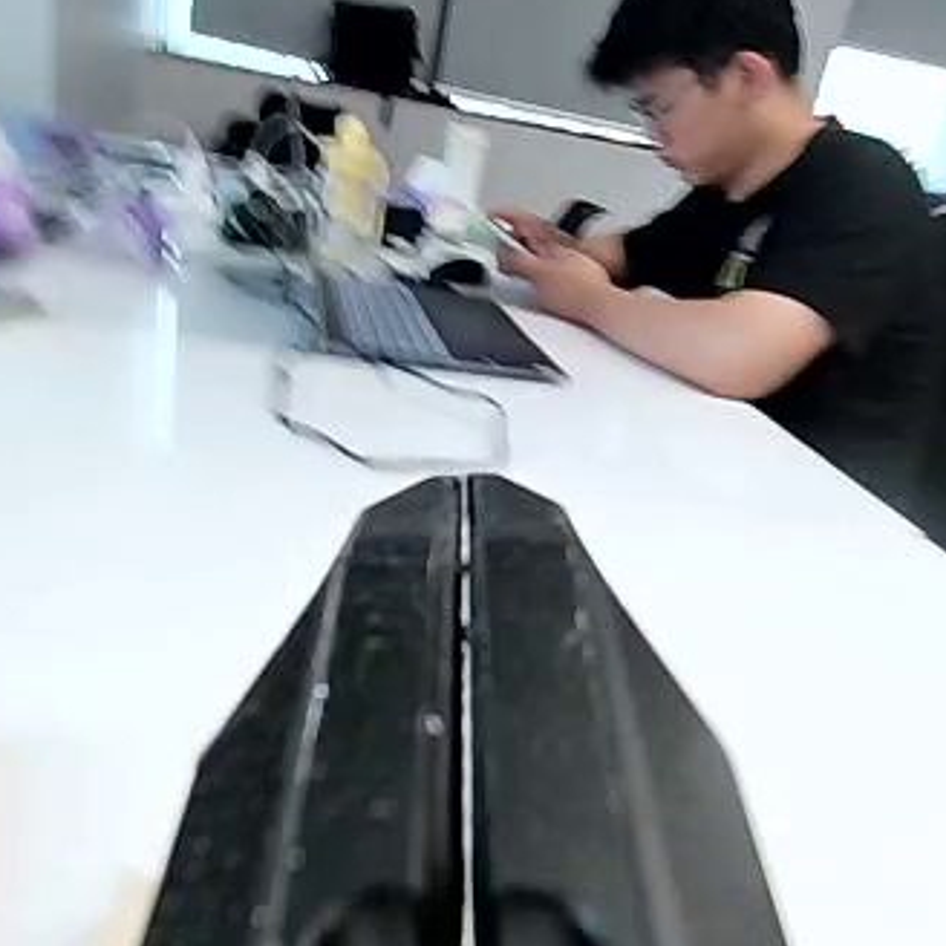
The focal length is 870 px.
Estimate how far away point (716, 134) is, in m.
1.032
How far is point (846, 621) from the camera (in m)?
0.512
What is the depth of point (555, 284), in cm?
108.7
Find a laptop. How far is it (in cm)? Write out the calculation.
Location: (376, 318)
Endpoints: (314, 308), (531, 342)
Apparent size = sqrt((531 - 314)^2 + (342 - 308)^2) = 220 px
True size ≈ 23.0 cm
Depth = focal length * true size / apparent size = 870 * 23.0 / 220 = 91.0 cm
